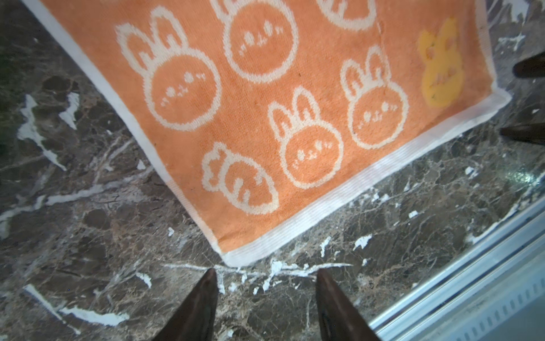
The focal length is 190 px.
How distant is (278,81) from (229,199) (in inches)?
3.46

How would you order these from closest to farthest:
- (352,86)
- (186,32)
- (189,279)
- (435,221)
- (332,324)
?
1. (332,324)
2. (186,32)
3. (352,86)
4. (189,279)
5. (435,221)

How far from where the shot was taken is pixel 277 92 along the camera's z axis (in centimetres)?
13.4

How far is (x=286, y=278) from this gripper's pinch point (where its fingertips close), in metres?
0.097

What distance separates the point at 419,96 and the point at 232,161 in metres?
0.152

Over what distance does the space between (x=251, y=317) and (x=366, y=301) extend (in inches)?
4.77

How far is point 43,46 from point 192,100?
0.088 m

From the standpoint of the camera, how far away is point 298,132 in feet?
0.471

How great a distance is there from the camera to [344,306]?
0.068 meters

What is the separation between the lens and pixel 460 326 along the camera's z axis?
0.227 metres

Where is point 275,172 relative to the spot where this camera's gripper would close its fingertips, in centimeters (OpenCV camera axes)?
(0.8, -4.9, 5.3)

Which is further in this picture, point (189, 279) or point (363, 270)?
point (363, 270)

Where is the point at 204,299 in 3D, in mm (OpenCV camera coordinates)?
(-23, 47, 74)

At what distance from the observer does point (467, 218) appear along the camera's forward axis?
0.194 metres

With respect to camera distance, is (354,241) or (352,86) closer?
(352,86)

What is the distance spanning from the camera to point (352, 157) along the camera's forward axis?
0.152m

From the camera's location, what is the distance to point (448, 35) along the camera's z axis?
139 millimetres

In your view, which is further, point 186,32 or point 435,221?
point 435,221

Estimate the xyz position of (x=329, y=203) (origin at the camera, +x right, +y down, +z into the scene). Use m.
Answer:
(0.055, 0.027, 0.162)

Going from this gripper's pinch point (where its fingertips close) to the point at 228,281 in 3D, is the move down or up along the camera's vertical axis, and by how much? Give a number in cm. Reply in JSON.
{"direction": "down", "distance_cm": 4.2}

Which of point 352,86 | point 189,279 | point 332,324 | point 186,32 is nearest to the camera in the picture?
point 332,324

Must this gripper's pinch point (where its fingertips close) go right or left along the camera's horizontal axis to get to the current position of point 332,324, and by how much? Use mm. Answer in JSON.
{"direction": "right", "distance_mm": 27}

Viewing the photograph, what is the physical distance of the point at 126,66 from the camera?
12.0cm

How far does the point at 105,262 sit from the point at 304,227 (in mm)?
162

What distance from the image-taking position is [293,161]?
0.147 meters

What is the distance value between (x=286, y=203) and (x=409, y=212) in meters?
0.124

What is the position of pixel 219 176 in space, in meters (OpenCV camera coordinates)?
(-0.034, 0.004, 0.142)
